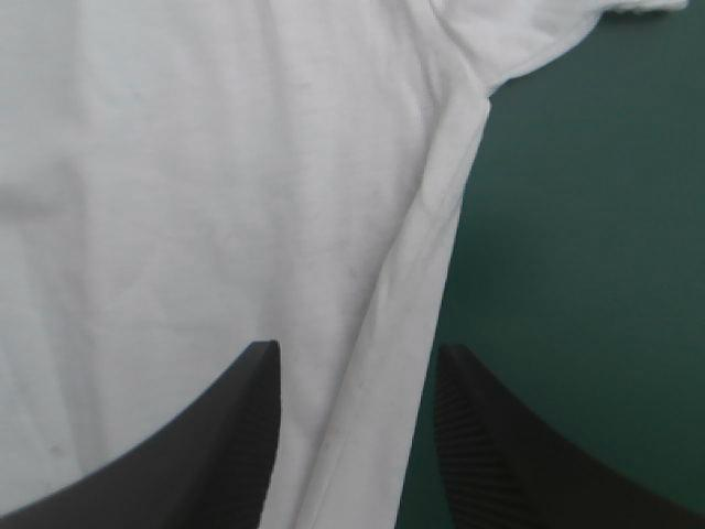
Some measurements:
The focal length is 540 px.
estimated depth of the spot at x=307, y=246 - 0.183 m.
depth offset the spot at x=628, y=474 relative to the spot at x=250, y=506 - 0.090 m.
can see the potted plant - False.
